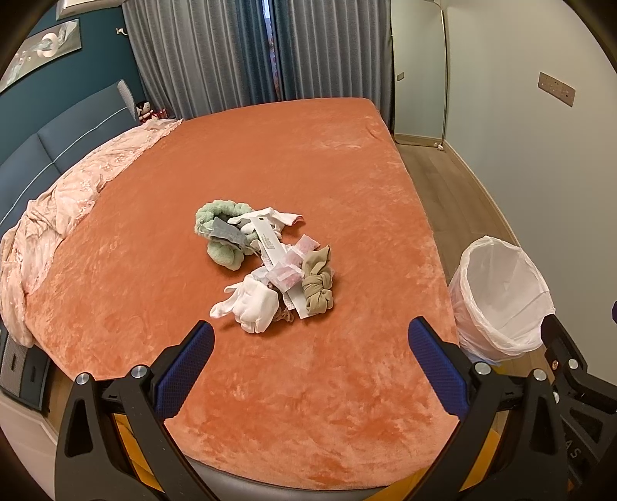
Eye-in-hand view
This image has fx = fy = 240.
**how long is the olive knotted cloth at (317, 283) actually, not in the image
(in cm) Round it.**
10 cm

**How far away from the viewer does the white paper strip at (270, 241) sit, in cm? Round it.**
44 cm

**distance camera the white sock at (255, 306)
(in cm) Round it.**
34 cm

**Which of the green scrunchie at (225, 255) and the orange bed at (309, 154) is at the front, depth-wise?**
The green scrunchie

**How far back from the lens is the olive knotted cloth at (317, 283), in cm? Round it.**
37 cm

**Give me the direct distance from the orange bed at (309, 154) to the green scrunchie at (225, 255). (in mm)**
499 mm

